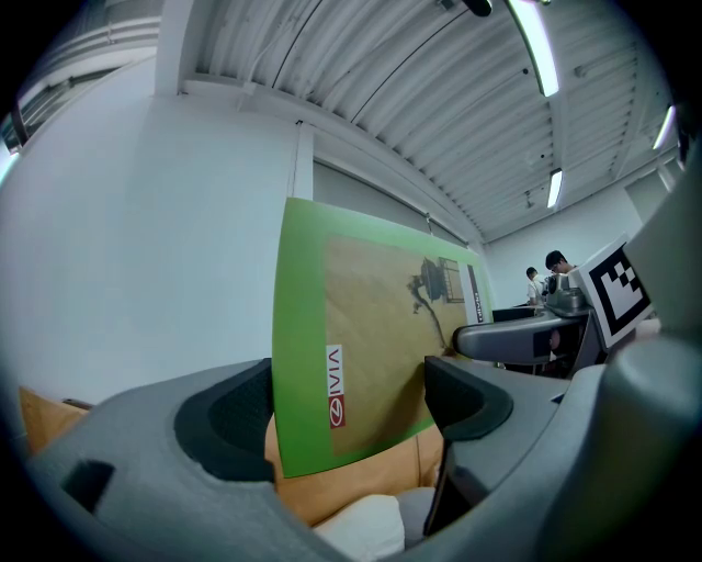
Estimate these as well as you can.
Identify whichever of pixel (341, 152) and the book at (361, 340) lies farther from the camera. pixel (341, 152)
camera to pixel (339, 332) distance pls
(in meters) approx. 0.097 m
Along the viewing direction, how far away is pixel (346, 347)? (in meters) approx. 0.096 m
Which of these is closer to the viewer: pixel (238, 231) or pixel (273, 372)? pixel (273, 372)
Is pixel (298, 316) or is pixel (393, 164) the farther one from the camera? pixel (393, 164)
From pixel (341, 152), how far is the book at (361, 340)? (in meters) approx. 1.513 m
